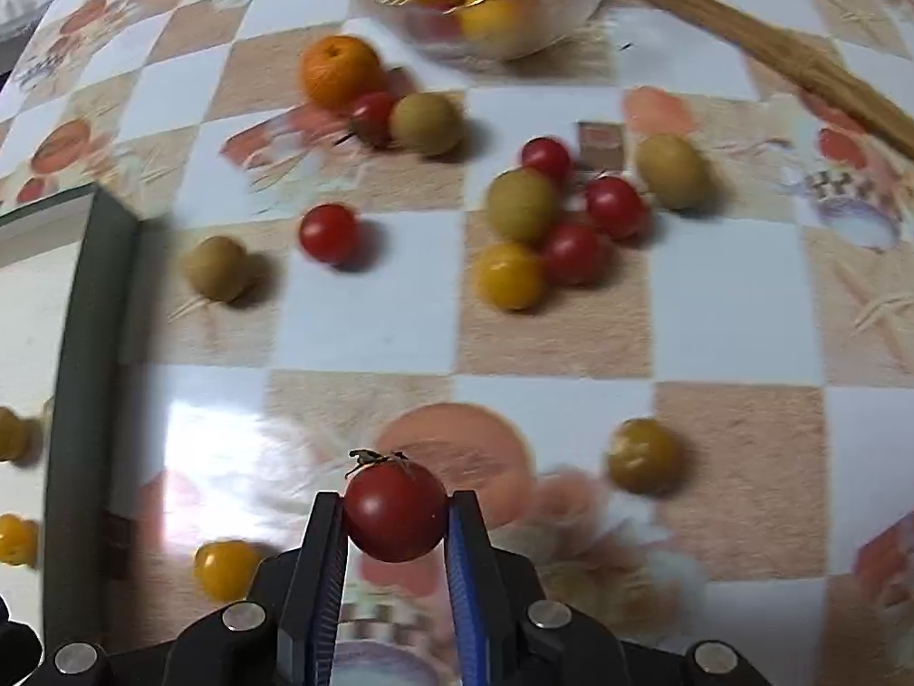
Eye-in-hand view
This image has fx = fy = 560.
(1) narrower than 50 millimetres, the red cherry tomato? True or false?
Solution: True
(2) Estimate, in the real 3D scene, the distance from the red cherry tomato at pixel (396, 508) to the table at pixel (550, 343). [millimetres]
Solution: 90
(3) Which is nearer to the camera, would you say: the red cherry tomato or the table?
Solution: red cherry tomato
